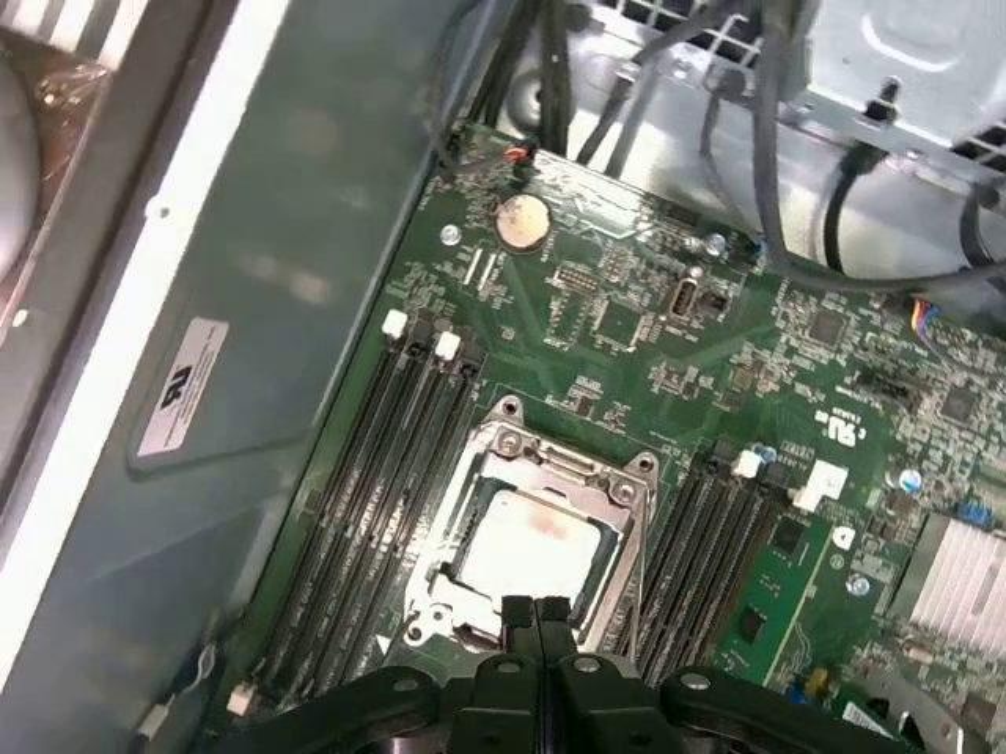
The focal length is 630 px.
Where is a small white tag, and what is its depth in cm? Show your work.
Pixel: (186, 377)
Edges: (157, 452), (209, 321)
Span in pixels = √((209 - 157)² + (452 - 321)²) = 141 px
True span ≈ 3.0 cm
Distance from the camera = focal length × true span / span in pixels = 630 × 3.0 / 141 = 13.4 cm
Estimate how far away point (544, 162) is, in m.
0.24
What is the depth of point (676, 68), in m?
0.25
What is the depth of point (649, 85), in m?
0.25
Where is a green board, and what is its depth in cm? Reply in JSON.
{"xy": [774, 362], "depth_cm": 23.6}
